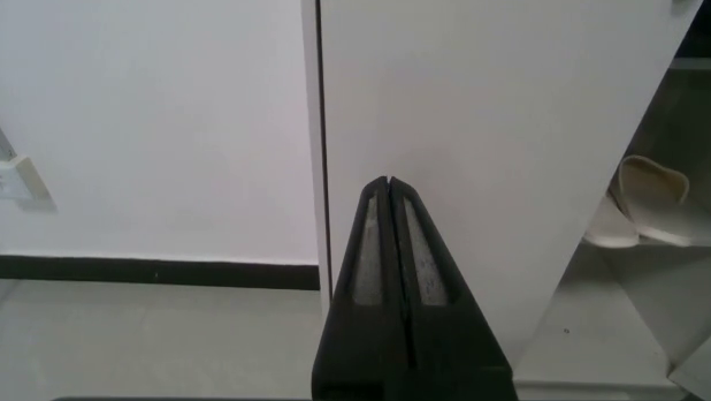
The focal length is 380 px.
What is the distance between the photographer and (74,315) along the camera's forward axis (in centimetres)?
80.3

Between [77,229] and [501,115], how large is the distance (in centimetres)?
86.5

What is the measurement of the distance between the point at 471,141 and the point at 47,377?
0.871 metres

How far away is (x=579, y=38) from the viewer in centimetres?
26.3

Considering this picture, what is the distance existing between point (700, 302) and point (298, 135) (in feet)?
2.146

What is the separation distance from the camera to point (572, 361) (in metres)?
0.579

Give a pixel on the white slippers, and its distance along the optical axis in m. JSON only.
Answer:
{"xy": [641, 202], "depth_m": 0.496}

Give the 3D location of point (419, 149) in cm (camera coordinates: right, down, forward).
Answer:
(5.3, -4.3, 31.5)

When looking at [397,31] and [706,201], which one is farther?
[706,201]

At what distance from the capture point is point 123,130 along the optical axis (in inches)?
25.58

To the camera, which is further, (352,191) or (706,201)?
(706,201)

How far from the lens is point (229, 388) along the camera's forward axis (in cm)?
68.3

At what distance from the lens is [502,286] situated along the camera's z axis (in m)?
0.422

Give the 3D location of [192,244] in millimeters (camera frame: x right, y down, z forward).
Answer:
(-346, 94, 799)

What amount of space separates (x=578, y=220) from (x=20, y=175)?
0.888 m

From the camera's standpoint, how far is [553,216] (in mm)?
360

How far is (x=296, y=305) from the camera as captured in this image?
2.693ft

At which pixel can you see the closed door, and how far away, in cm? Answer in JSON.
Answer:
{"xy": [474, 131], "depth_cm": 30.6}
